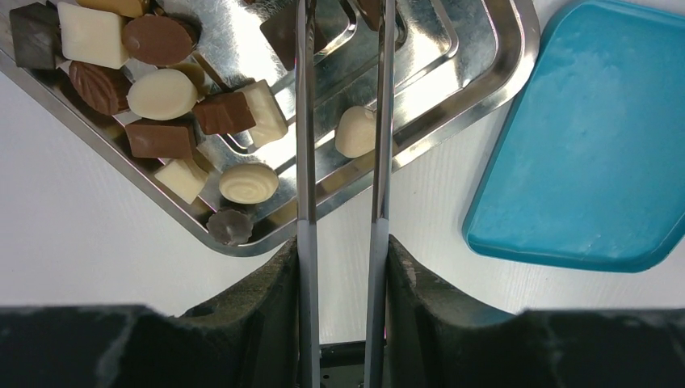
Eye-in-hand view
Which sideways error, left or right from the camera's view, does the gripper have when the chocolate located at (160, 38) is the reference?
right
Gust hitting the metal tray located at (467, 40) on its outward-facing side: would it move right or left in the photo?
left
